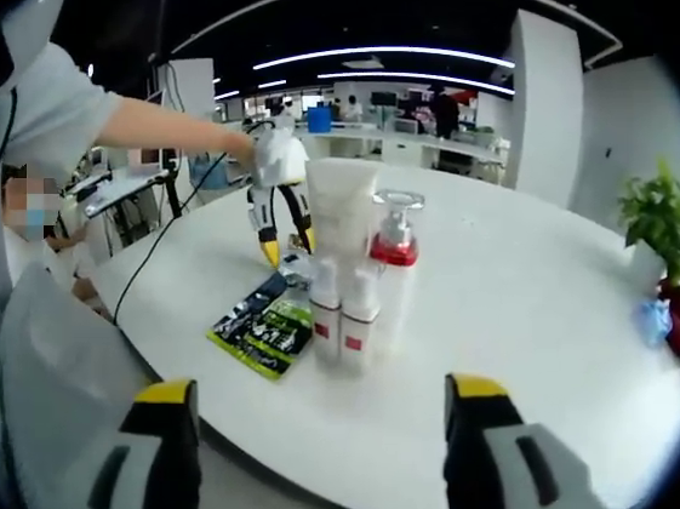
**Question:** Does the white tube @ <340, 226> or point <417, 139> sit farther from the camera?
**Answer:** Looks like point <417, 139>.

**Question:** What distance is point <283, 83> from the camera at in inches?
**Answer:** 181.4 inches or so.

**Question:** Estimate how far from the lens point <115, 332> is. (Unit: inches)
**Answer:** About 9.8 inches.

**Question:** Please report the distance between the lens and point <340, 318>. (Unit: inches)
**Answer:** Its depth is about 8.0 inches.

